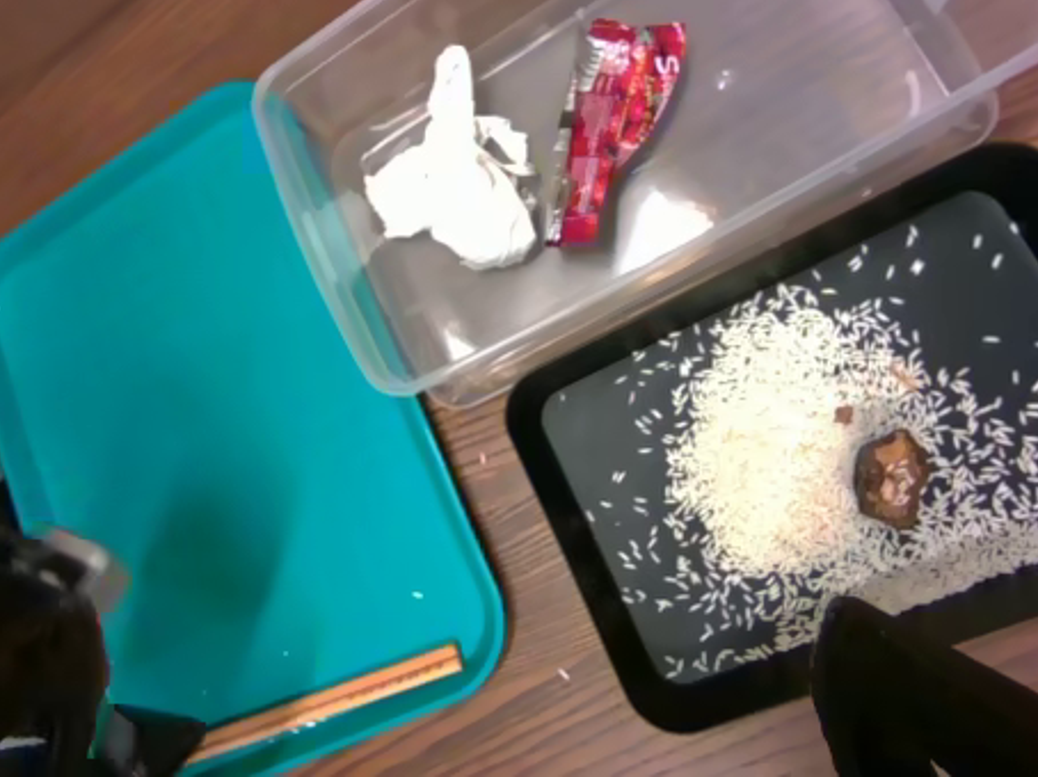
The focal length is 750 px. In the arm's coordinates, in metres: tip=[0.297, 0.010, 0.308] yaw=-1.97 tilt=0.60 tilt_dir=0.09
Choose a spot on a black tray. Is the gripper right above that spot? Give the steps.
Black tray: at (1007, 172)
Spot straight below the gripper: (642, 480)
Gap right in the image: about 0.169 m
Gap up in the image: about 0.145 m
Image right, in the arm's axes = (cos(yaw), sin(yaw)) = (cos(-1.97), sin(-1.97)) = (-0.389, -0.921)
Image up, in the arm's axes = (-sin(yaw), cos(yaw)) = (0.921, -0.389)
Move = gap right * image right + gap up * image up = 0.169 * (-0.389, -0.921) + 0.145 * (0.921, -0.389) = (0.068, -0.212) m
Target = tip + move = (0.297, 0.010) + (0.068, -0.212) = (0.365, -0.202) m
Length of the move = sqrt(0.068^2 + (-0.212)^2) = 0.223 m
Lined up (within 0.02 m)? 0.223 >= 0.02, so no
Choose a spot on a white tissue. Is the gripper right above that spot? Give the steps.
White tissue: at (444, 190)
Spot straight below the gripper: (642, 480)
Gap right in the image: about -0.098 m
Gap up in the image: about 0.155 m
Image right, in the arm's axes = (cos(yaw), sin(yaw)) = (cos(-1.97), sin(-1.97)) = (-0.389, -0.921)
Image up, in the arm's axes = (-sin(yaw), cos(yaw)) = (0.921, -0.389)
Move = gap right * image right + gap up * image up = -0.098 * (-0.389, -0.921) + 0.155 * (0.921, -0.389) = (0.181, 0.030) m
Target = tip + move = (0.297, 0.010) + (0.181, 0.030) = (0.478, 0.040) m
Length of the move = sqrt(0.181^2 + 0.030^2) = 0.183 m
Lined up (within 0.02 m)? 0.183 >= 0.02, so no
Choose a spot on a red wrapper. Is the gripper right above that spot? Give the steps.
Red wrapper: at (632, 65)
Spot straight below the gripper: (642, 480)
Gap right in the image: about 0.001 m
Gap up in the image: about 0.217 m
Image right, in the arm's axes = (cos(yaw), sin(yaw)) = (cos(-1.97), sin(-1.97)) = (-0.389, -0.921)
Image up, in the arm's axes = (-sin(yaw), cos(yaw)) = (0.921, -0.389)
Move = gap right * image right + gap up * image up = 0.001 * (-0.389, -0.921) + 0.217 * (0.921, -0.389) = (0.199, -0.085) m
Target = tip + move = (0.297, 0.010) + (0.199, -0.085) = (0.496, -0.075) m
Length of the move = sqrt(0.199^2 + (-0.085)^2) = 0.216 m
Lined up (within 0.02 m)? 0.216 >= 0.02, so no
